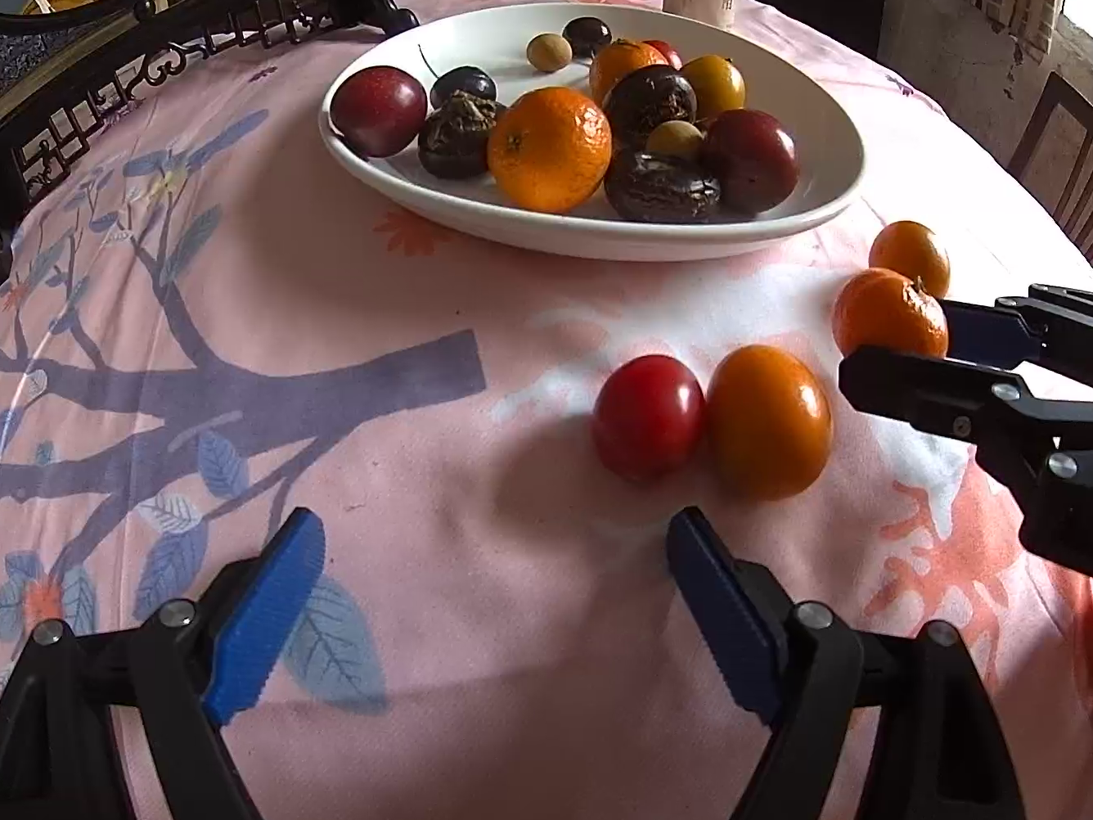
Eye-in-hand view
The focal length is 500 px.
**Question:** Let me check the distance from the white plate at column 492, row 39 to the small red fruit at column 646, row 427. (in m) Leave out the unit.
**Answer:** 0.274

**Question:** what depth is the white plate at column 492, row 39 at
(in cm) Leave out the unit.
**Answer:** 26.5

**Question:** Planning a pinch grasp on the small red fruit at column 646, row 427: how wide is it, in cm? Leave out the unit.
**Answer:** 2.6

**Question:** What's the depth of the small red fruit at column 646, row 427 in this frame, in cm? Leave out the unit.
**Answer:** 11.0

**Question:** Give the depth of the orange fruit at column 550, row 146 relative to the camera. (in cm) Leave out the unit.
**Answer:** 14.7

